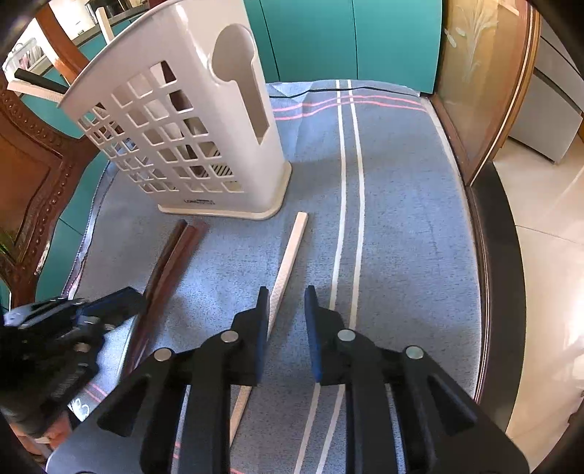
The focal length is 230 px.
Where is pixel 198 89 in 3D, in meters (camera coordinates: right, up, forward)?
(-0.043, 0.070, 0.083)

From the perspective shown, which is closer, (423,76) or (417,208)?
(417,208)

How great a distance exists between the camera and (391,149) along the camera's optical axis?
173 mm

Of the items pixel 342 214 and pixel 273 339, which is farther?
pixel 342 214

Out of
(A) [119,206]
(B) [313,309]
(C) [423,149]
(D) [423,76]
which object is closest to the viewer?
(B) [313,309]

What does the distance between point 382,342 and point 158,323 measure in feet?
0.51

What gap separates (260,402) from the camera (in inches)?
4.18

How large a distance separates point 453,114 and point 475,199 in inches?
16.17

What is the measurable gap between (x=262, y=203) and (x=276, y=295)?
68 millimetres

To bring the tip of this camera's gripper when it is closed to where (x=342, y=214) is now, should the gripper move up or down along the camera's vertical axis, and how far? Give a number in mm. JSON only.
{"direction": "up", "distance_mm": 52}

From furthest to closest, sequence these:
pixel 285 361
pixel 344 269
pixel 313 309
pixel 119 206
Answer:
pixel 119 206 → pixel 344 269 → pixel 285 361 → pixel 313 309

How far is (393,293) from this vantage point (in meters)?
0.12

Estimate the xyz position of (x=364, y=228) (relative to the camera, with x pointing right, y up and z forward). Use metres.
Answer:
(0.051, 0.005, 0.147)

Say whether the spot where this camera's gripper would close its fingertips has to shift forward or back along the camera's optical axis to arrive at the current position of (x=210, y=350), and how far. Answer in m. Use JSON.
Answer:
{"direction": "back", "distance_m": 0.064}

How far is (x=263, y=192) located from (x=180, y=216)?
0.08 meters

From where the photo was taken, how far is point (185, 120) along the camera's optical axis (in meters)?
0.11

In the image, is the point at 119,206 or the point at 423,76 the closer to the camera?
the point at 119,206

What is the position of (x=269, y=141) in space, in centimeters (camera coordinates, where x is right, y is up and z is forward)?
(-1.4, 6.8, 15.0)

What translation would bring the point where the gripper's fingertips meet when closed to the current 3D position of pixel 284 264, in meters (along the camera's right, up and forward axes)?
(-0.004, 0.019, 0.015)

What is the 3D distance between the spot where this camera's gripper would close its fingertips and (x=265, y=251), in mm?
41

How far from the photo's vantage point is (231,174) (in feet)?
0.47

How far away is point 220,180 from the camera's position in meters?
0.15

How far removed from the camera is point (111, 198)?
20.9 cm

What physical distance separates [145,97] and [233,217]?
0.370 ft

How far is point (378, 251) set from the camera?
138 mm

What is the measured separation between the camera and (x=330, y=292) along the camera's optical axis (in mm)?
133

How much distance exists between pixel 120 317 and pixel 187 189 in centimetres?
11.2
